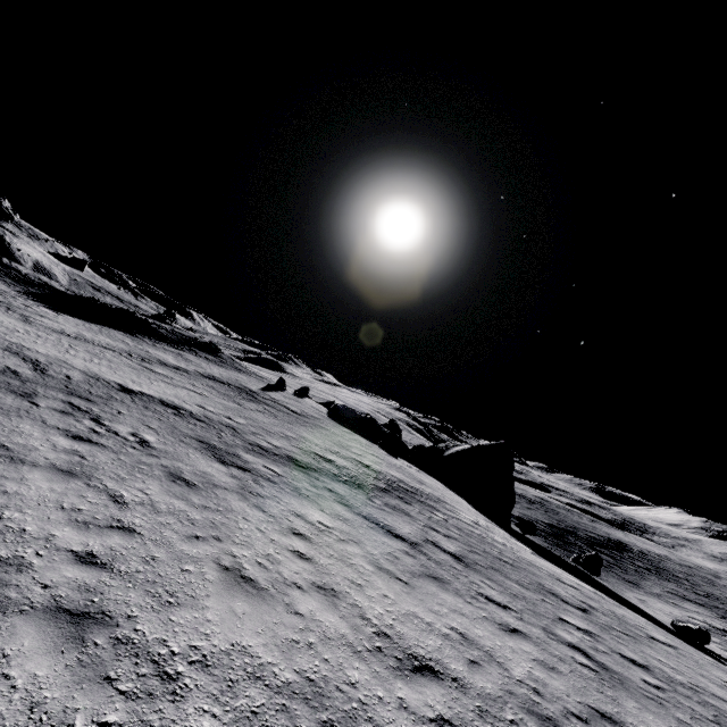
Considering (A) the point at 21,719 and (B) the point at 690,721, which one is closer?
(A) the point at 21,719

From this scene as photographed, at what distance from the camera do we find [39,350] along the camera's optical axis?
1645 cm

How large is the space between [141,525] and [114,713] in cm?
367

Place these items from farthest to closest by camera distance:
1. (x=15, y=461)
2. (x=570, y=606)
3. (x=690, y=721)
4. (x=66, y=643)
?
(x=570, y=606) > (x=690, y=721) > (x=15, y=461) > (x=66, y=643)

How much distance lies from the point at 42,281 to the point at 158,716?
59.1 m

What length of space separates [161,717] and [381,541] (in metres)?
7.93

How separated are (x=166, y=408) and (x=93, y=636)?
1279cm

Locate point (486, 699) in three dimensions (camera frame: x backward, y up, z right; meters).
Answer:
(-6.10, -5.63, 2.07)

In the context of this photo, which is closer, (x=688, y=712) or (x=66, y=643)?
(x=66, y=643)

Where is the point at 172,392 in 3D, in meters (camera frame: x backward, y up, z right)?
(-19.48, -1.55, -10.26)

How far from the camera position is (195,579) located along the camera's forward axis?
19.7 feet

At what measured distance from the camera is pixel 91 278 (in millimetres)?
66375

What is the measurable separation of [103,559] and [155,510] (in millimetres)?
1969

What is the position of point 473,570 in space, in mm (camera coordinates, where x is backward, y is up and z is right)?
(-11711, -6679, 3532)

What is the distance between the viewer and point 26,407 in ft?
32.4

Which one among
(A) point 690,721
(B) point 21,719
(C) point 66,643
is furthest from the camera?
(A) point 690,721

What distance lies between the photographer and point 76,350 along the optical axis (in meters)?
19.9

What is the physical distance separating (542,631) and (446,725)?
5.78m

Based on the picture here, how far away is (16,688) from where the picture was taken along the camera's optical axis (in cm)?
348

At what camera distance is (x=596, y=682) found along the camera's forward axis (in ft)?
26.5

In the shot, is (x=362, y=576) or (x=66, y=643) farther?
(x=362, y=576)

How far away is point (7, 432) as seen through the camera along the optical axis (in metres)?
8.13

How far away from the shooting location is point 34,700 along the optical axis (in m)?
3.45
